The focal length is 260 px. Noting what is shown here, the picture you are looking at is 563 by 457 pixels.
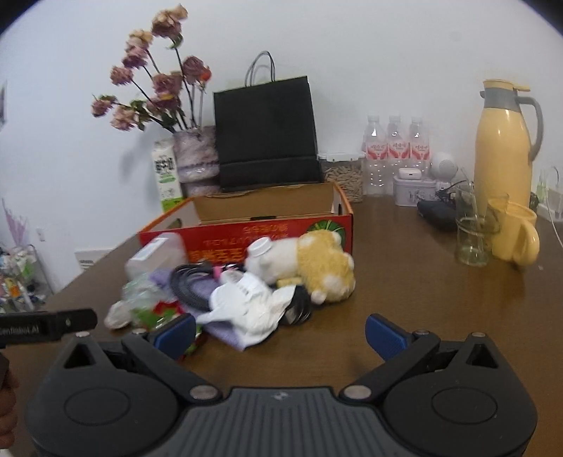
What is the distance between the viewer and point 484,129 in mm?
351

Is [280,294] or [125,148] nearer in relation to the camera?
[280,294]

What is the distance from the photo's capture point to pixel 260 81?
61.6 cm

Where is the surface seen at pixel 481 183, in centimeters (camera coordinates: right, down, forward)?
(39.4, -13.8, 39.3)

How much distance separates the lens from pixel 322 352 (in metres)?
0.221

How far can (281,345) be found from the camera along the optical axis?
236 millimetres

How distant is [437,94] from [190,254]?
29.01 inches

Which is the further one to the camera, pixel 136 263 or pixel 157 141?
pixel 157 141

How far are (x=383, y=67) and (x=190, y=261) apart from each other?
67.6 cm

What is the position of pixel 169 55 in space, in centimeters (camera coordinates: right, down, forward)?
(-36.3, -63.7, 60.2)

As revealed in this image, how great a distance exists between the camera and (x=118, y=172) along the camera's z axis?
2.703 feet

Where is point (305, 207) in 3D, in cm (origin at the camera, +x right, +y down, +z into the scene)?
(5.0, -10.0, 56.5)

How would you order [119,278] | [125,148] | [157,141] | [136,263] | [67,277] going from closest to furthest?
[136,263] → [119,278] → [157,141] → [125,148] → [67,277]

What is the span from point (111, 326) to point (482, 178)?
659 millimetres

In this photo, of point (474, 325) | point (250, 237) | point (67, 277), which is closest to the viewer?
point (474, 325)

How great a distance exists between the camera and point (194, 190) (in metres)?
0.682

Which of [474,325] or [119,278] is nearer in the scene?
[474,325]

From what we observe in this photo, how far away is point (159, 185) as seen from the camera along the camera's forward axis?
701mm

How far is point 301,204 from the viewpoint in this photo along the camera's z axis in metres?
0.565

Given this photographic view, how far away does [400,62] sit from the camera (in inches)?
20.27

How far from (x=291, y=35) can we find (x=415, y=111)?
1.326ft

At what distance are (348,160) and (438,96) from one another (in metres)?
0.354

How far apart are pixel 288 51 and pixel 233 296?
67.6 cm
